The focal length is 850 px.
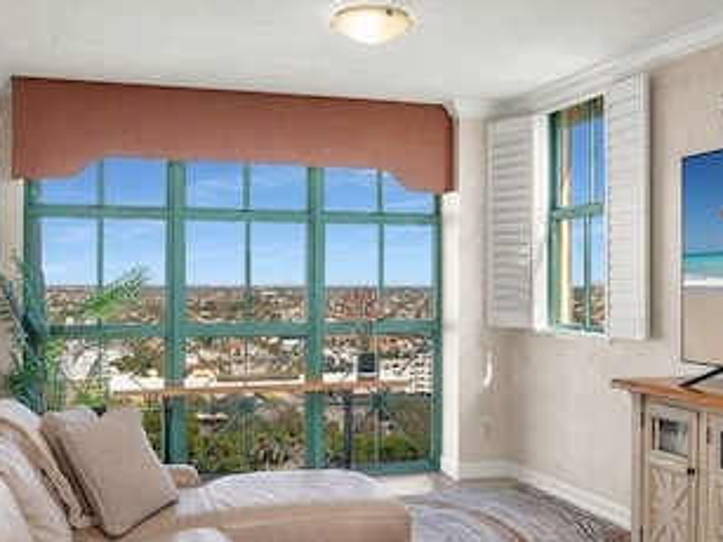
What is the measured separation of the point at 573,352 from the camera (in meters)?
5.01

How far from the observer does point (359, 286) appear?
5.72m

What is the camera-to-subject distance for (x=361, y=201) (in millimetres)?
5745

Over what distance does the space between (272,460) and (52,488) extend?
2.72 meters

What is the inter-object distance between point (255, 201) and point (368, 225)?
2.57 ft

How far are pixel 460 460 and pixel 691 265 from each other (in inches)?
97.6

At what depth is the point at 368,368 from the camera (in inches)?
217

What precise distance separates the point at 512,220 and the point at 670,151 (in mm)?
1424

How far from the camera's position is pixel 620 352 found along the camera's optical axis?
14.9 ft

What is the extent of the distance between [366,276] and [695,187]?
2.60 m

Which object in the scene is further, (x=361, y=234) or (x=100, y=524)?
(x=361, y=234)

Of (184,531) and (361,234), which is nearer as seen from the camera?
(184,531)

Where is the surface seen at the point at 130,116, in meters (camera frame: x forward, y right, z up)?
(4.97, -1.34, 0.89)

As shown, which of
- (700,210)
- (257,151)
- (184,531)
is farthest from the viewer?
(257,151)

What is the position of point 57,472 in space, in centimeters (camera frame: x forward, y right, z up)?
(294, -106, -70)

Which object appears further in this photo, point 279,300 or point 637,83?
point 279,300

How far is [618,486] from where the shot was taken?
4554 mm

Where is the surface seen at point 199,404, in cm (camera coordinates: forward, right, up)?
(540, -104, -85)

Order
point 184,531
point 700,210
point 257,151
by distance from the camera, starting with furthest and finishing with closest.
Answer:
point 257,151 → point 700,210 → point 184,531

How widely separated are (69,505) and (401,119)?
335 centimetres

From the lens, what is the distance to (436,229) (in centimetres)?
587

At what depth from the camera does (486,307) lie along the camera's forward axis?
5634mm

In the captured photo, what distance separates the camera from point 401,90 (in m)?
5.21
